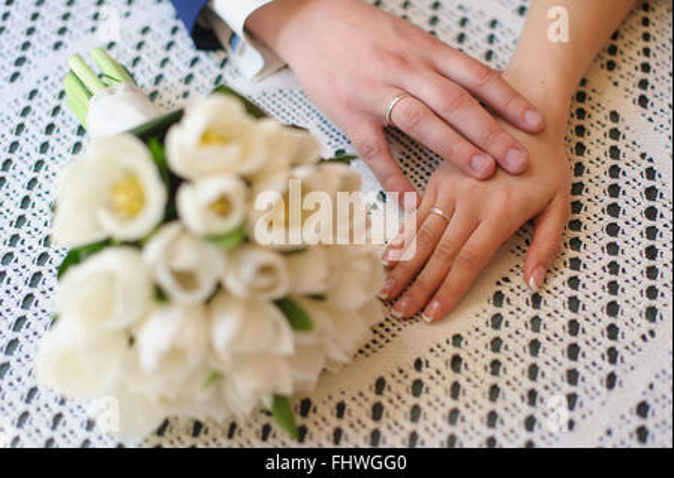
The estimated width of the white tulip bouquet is 19.6 cm.
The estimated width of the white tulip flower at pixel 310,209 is 4.4 cm.
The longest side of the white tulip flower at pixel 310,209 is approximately 6.7 cm.
